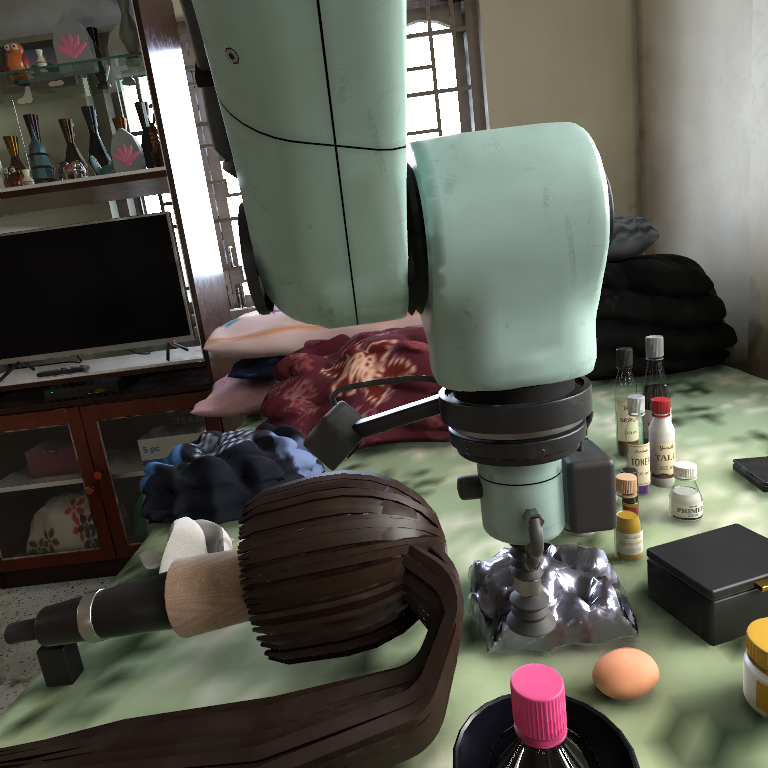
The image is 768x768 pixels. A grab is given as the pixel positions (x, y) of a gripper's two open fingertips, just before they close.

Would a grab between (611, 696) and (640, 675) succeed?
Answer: No

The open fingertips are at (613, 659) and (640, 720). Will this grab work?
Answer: Yes

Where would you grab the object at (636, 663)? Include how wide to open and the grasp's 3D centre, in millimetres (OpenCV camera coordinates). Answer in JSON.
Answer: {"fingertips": [[583, 673], [671, 702]], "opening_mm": 73, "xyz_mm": [210, 264, 501]}

